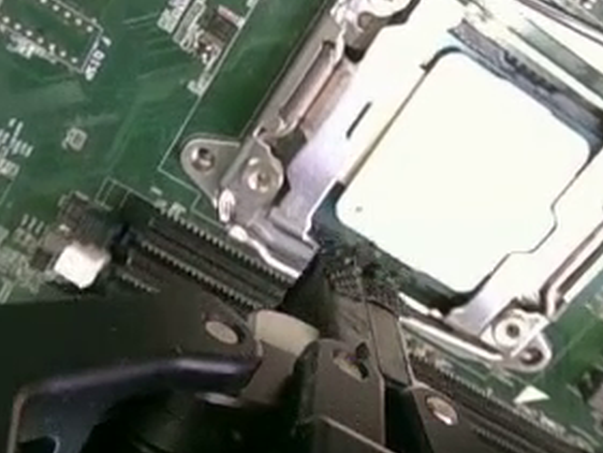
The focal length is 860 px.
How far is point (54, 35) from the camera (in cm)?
17.3
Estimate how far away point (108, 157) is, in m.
0.187
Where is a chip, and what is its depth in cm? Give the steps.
Position in the image: (460, 168)
Edges: (409, 262), (522, 92)
Apparent size = sqrt((522 - 409)^2 + (262 - 92)^2) = 204 px
Actual size ≈ 4.2 cm
Distance from the camera = focal length * actual size / apparent size = 860 * 4.2 / 204 = 17.7 cm
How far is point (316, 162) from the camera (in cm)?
17.8
